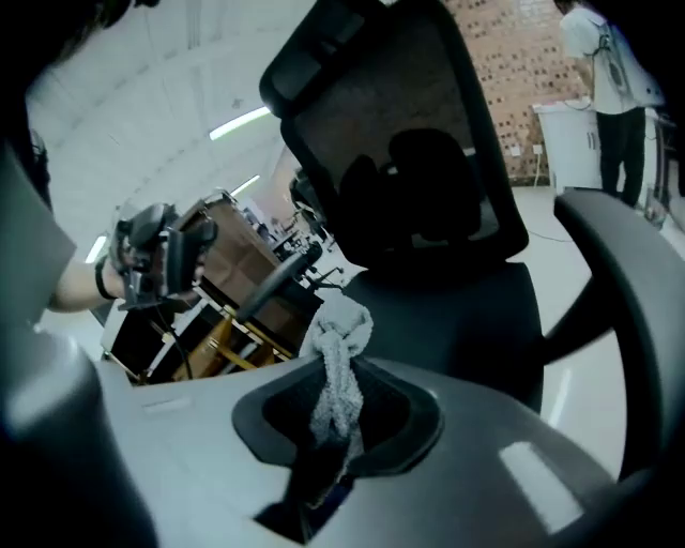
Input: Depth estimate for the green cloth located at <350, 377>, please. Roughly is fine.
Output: not visible
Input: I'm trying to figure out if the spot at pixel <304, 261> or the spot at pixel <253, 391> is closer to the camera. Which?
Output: the spot at pixel <253, 391>
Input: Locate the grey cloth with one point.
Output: <343, 349>
